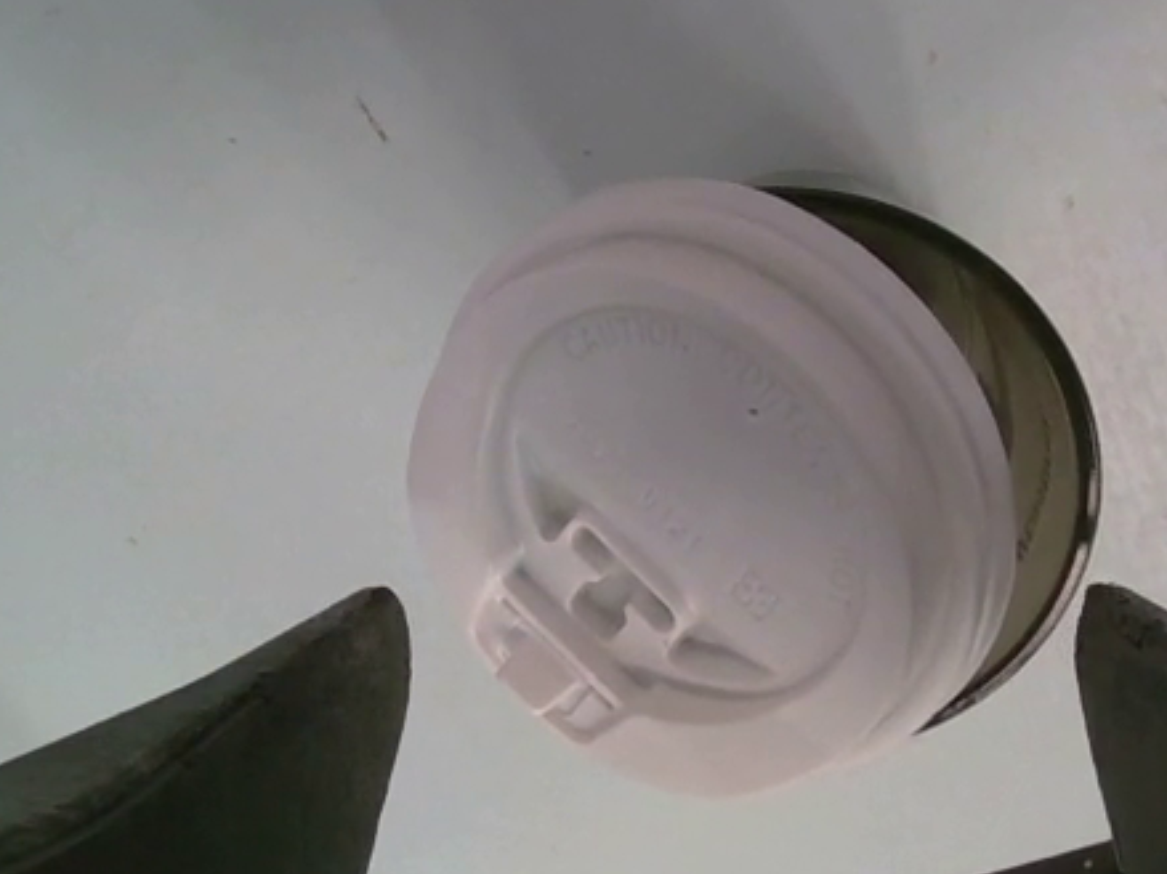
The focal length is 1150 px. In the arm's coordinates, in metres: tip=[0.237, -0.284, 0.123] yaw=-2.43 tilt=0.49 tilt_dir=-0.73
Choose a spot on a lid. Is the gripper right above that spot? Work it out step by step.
Lid: at (711, 484)
Spot straight below the gripper: (743, 597)
Error right in the picture ≈ -0.004 m
Error up in the picture ≈ 0.015 m
Picture right, in the arm's axes = (cos(yaw), sin(yaw)) = (cos(-2.43), sin(-2.43)) = (-0.757, -0.653)
Picture up, in the arm's axes = (-sin(yaw), cos(yaw)) = (0.653, -0.757)
Move = error right · picture right + error up · picture up = -0.004 · (-0.757, -0.653) + 0.015 · (0.653, -0.757) = (0.013, -0.009) m
New position = tip + move = (0.237, -0.284) + (0.013, -0.009) = (0.250, -0.293) m
Length of the move = √(0.013² + (-0.009)²) = 0.016 m
Lined up (within 0.02 m)? 0.016 < 0.02, so yes
